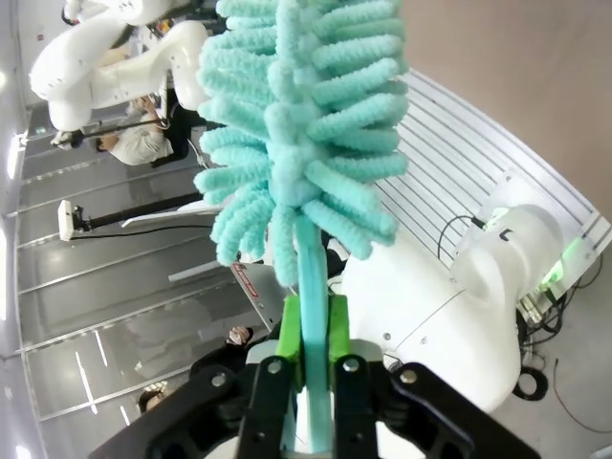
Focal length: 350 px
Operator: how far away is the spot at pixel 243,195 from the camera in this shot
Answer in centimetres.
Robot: Around 11.0 centimetres.
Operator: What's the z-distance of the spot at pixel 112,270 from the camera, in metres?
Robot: Around 2.940 metres.
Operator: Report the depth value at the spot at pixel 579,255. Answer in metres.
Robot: Around 0.463 metres.
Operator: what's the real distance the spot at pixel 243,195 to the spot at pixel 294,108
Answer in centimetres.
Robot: Around 3.3 centimetres.
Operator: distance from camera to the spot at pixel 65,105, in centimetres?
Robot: Around 59.7 centimetres.
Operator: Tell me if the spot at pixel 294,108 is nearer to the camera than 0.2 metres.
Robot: Yes.
